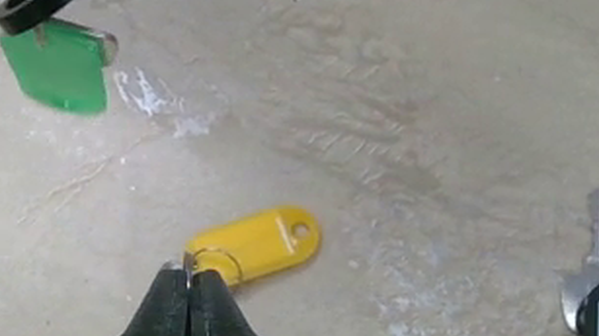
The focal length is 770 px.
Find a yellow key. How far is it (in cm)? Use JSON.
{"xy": [258, 241], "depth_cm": 26.4}
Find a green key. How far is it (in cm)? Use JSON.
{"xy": [55, 67], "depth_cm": 14.9}
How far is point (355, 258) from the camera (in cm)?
26.3
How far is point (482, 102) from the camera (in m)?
0.277
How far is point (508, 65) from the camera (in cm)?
28.1
